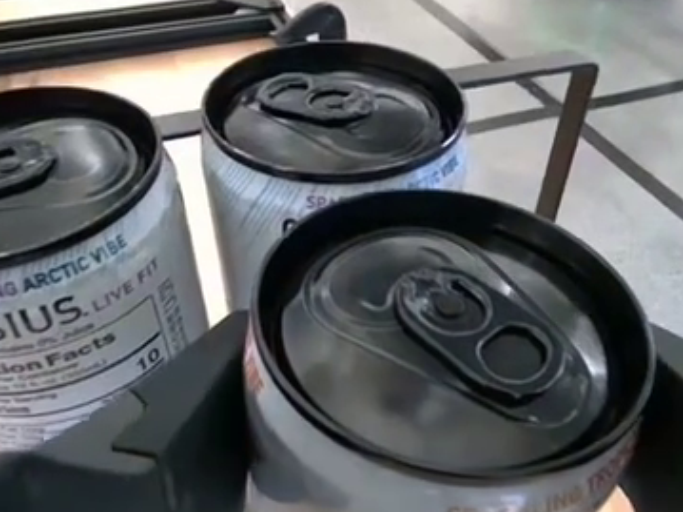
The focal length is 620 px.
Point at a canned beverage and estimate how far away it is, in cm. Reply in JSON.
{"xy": [335, 113], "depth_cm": 12.4}
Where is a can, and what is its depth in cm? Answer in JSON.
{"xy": [6, 210], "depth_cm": 10.4}
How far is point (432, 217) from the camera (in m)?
0.10
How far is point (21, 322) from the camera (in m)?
0.10
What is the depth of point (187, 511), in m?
0.08
